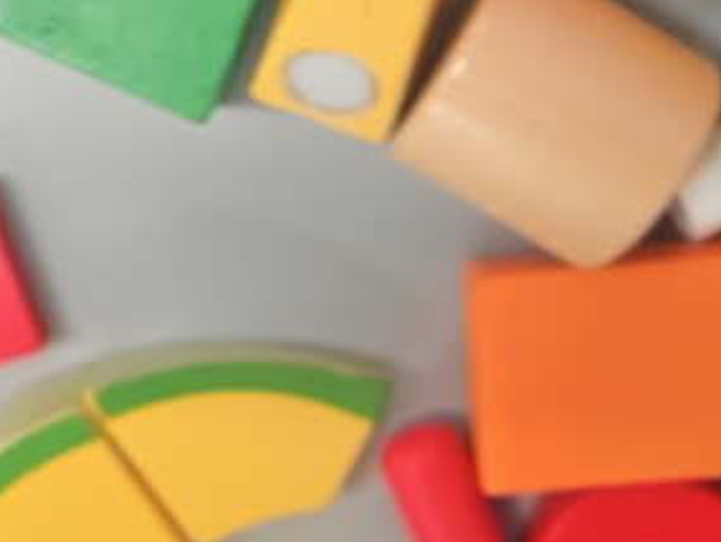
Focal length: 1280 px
need distance pixel (11,441) to pixel (198,74)
Use meters. Return JSON.
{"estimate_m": 0.076}
need distance pixel (712,140) to pixel (408,168)
Use meters. Return JSON.
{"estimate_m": 0.056}
need distance pixel (459,376) to pixel (719,378)
Use meters. Return JSON.
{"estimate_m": 0.050}
